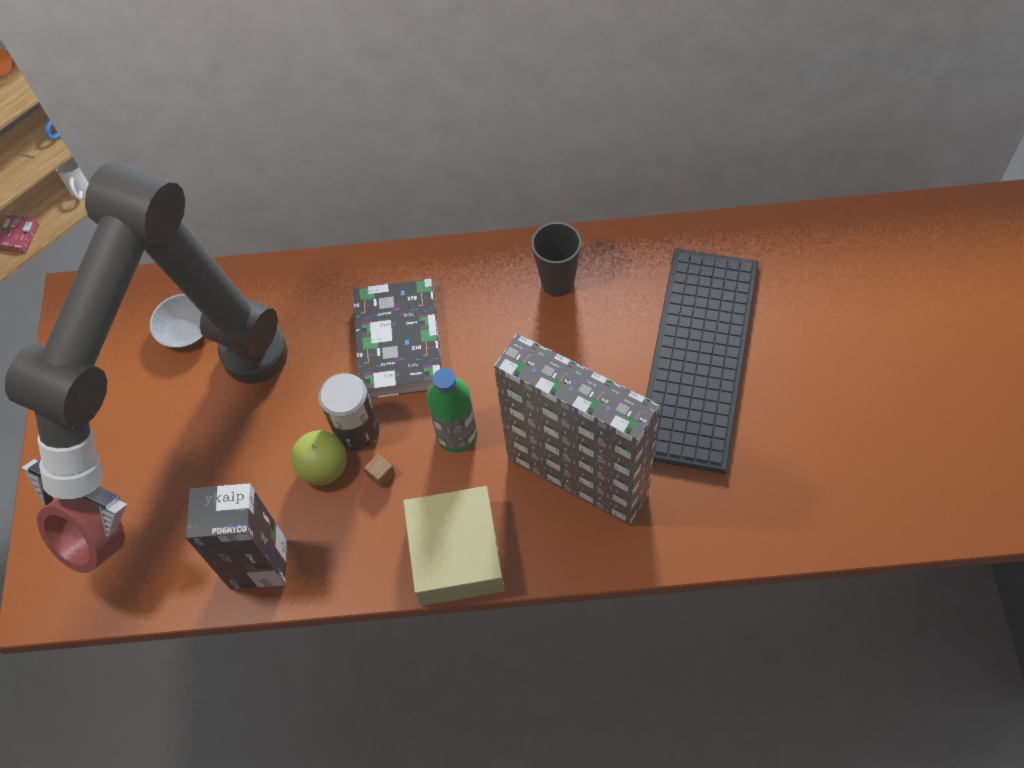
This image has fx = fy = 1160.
Of pixel <995, 114> and pixel <185, 298>, the one with the larger depth is pixel <995, 114>.
Between the box at <576, 428> and pixel <184, 314>, the object deeper in the scene is pixel <184, 314>.
The range from the camera to the block at <379, 470> is 1.63 m.
From where the picture was taken, the book at <397, 337> is about 1.72 m away.
From the lens, the bottle at <451, 412> is about 1.56 m away.
The camera's distance to pixel <325, 408> comes out to 1.57 m.
Out of pixel <186, 731> and pixel <665, 429>, closest to the camera is pixel <665, 429>.
From the viewpoint of this photo, pixel <103, 706> is 2.47 m away.
